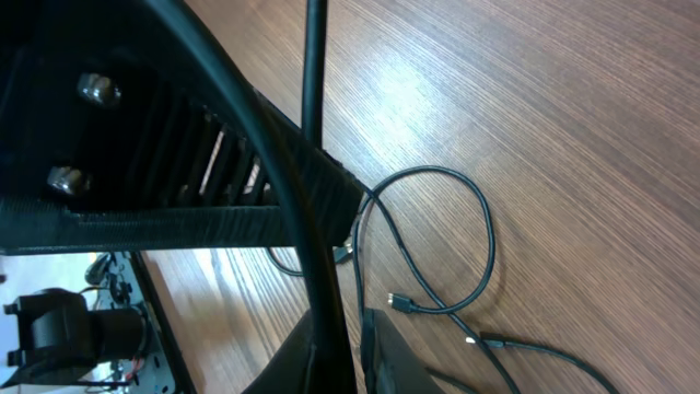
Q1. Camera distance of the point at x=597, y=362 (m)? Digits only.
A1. 0.285

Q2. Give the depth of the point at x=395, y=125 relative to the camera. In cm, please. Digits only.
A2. 40.2

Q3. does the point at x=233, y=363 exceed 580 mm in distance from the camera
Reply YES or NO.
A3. NO

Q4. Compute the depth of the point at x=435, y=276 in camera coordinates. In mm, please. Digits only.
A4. 349

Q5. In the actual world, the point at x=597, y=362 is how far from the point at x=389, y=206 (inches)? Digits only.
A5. 8.8

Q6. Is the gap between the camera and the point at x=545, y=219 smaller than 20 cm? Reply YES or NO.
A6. NO

